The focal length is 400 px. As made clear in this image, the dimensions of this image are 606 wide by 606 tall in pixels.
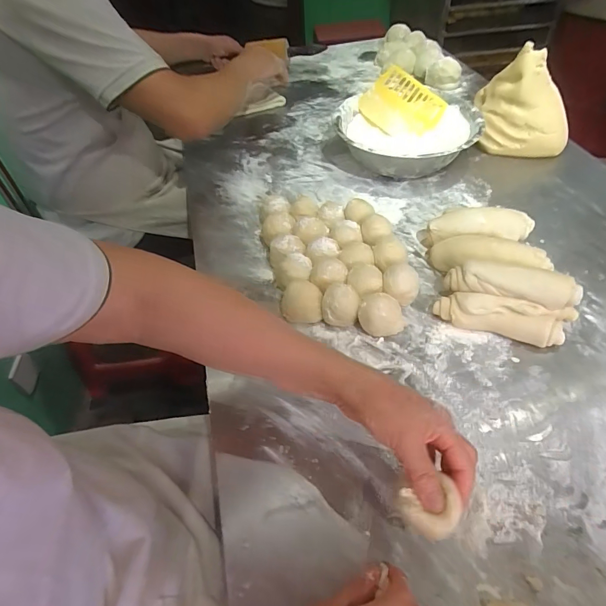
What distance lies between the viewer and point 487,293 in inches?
20.56

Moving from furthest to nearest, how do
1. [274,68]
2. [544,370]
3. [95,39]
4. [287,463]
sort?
[274,68]
[95,39]
[544,370]
[287,463]

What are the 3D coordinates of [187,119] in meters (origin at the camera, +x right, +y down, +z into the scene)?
(-0.211, -0.334, 0.727)

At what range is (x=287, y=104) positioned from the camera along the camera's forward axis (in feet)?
3.378

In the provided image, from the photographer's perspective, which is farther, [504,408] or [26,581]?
[504,408]

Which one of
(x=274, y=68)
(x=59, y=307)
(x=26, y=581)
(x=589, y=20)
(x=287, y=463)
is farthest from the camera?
(x=589, y=20)

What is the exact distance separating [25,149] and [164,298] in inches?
26.47

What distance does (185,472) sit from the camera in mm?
512

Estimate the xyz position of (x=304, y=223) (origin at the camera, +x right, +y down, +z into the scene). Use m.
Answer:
(0.002, -0.126, 0.629)

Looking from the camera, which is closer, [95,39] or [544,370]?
[544,370]

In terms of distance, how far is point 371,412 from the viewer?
336 millimetres

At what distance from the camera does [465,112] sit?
79.4 centimetres

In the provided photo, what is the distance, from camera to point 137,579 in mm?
334

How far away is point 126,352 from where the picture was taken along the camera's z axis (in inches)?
51.15

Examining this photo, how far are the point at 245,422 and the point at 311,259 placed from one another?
250mm

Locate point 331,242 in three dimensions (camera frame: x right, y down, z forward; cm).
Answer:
(4.3, -9.1, 59.7)

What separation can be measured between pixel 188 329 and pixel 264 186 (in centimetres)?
49.3

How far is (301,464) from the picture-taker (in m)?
0.439

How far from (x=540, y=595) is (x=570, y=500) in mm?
97

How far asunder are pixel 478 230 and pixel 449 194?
183mm

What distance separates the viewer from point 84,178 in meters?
0.870

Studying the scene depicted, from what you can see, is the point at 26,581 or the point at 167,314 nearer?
the point at 26,581

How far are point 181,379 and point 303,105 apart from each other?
913 mm
